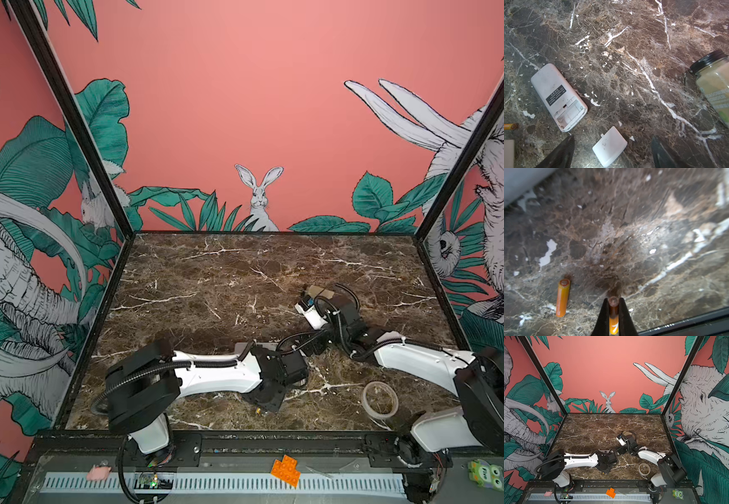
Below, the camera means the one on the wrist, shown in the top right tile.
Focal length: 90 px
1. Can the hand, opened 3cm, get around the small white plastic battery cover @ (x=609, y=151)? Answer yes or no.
no
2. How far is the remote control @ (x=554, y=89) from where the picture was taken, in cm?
17.7cm
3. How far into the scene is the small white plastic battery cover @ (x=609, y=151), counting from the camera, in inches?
5.8in
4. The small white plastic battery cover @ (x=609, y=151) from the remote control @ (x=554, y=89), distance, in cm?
14.0cm
